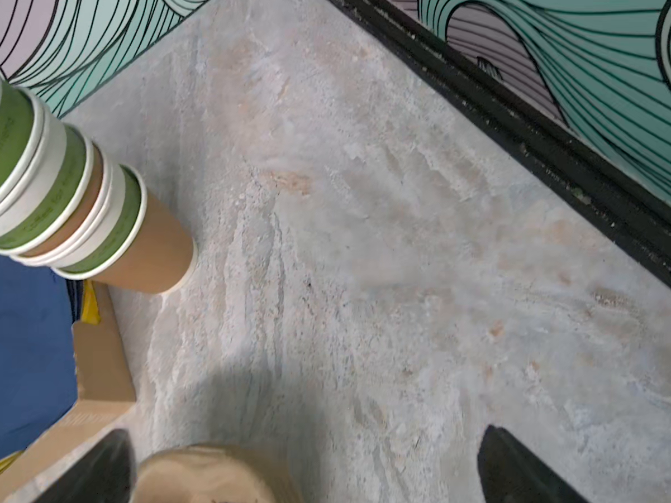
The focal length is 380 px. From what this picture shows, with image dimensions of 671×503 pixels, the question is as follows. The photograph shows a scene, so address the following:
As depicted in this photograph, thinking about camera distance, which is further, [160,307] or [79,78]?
[79,78]

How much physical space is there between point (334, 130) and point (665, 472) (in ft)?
1.016

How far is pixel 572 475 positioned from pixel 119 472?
24.4 centimetres

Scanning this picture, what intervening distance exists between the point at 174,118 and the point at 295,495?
0.374m

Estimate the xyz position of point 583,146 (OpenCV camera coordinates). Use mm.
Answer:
(212, -86, 343)

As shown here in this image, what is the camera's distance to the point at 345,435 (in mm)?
263

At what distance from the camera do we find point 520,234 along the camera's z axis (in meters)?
0.283

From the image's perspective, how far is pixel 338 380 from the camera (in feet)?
0.908

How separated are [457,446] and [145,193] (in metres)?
0.261

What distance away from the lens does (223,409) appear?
28.7 cm

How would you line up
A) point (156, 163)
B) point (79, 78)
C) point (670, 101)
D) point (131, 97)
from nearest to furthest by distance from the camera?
point (670, 101) → point (156, 163) → point (131, 97) → point (79, 78)

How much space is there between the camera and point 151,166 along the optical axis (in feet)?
1.299

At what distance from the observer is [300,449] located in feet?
0.872

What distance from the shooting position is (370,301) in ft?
0.954

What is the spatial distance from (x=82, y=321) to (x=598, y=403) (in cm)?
36.3

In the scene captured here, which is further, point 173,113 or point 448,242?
point 173,113

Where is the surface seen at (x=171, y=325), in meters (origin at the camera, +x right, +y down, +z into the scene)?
(-0.144, 0.060, 0.323)

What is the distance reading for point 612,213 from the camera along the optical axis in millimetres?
305

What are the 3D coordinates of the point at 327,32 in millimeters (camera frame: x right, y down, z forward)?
(-9, -222, 400)

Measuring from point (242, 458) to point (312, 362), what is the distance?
93 millimetres

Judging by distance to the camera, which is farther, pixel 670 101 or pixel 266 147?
pixel 266 147

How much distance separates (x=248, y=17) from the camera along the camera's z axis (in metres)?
0.443

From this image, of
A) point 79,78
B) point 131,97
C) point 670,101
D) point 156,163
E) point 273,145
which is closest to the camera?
point 670,101
